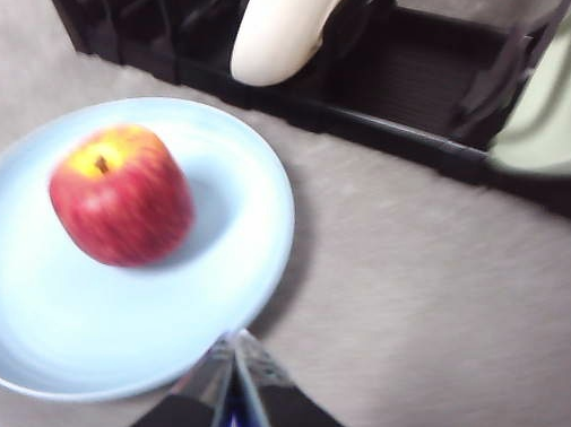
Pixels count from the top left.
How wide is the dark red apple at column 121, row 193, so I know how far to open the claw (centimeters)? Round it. 6 cm.
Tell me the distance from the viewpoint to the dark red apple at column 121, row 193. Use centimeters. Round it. 24 cm.
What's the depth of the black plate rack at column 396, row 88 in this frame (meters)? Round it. 0.34 m.
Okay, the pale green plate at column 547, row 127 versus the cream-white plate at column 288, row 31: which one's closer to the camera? The cream-white plate.
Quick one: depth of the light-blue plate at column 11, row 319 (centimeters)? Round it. 28 cm.
